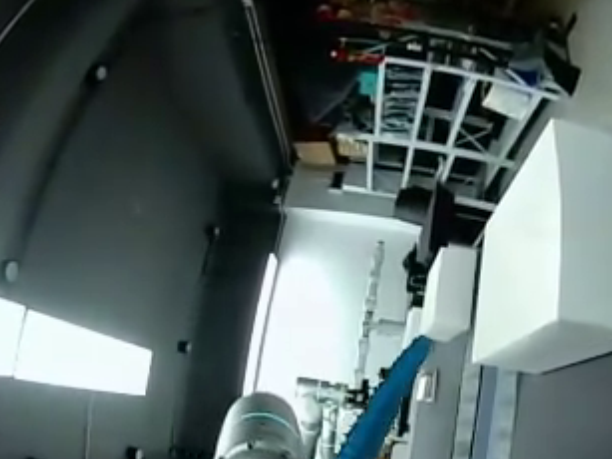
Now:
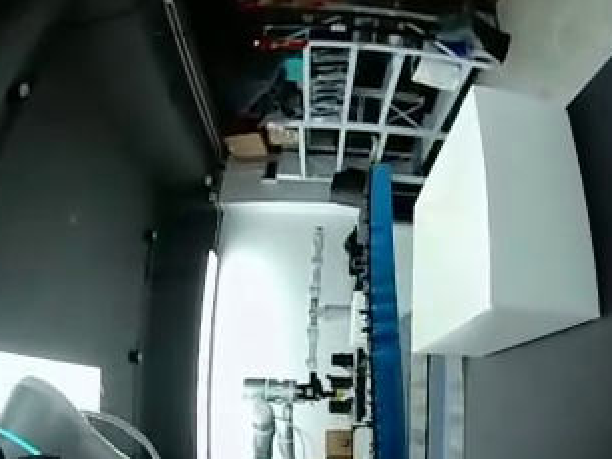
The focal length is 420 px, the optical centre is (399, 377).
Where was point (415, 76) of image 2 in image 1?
[486, 102]
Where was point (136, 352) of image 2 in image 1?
[186, 342]
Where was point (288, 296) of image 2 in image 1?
[343, 305]
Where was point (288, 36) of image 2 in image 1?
[364, 50]
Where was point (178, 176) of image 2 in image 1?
[245, 177]
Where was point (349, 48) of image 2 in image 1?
[423, 68]
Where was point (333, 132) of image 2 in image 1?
[402, 149]
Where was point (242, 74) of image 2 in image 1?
[316, 84]
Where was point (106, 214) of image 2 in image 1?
[171, 205]
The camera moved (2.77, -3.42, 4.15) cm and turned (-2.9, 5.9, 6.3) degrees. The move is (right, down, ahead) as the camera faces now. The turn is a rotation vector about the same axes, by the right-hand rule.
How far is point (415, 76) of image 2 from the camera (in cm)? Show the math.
Match in image 1: (486, 102)
Lens distortion: too large to triangulate
Depth ≈ 270.6 cm
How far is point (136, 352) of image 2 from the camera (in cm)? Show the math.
Match in image 1: (186, 342)
Lens distortion: too large to triangulate
Depth ≈ 404.2 cm
